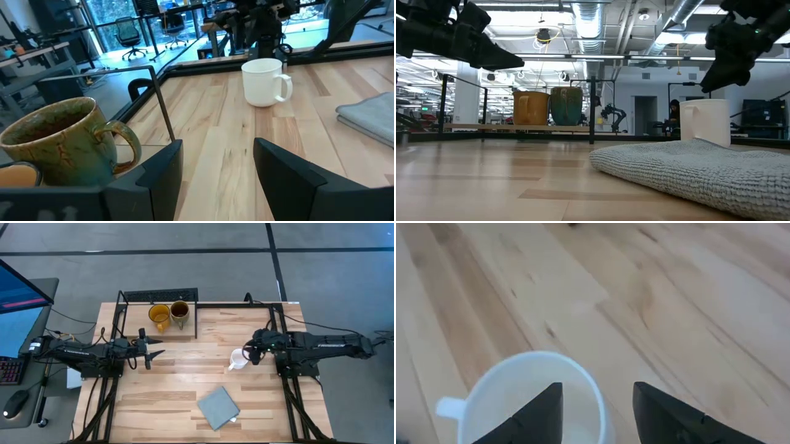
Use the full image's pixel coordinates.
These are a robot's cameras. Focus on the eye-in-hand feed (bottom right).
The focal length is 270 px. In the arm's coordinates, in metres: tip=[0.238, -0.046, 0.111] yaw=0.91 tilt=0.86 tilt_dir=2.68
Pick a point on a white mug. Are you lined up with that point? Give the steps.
White mug: pixel (581, 431)
Going straight down, the gripper lands at: (620, 439)
Offset right in the picture ≈ -0.033 m
Offset up in the picture ≈ 0.008 m
Picture right, in the arm's axes = (cos(yaw), sin(yaw)) = (cos(0.91), sin(0.91)) = (0.614, 0.790)
Picture up, in the arm's axes = (-sin(yaw), cos(yaw)) = (-0.790, 0.614)
Move = offset right × picture right + offset up × picture up = -0.033 × (0.614, 0.790) + 0.008 × (-0.790, 0.614) = (-0.027, -0.021) m
Target = tip + move = (0.238, -0.046) + (-0.027, -0.021) = (0.211, -0.067) m
Length of the move = √((-0.027)² + (-0.021)²) = 0.034 m
Lined up (within 0.02 m)? 0.034 ≥ 0.02, so no
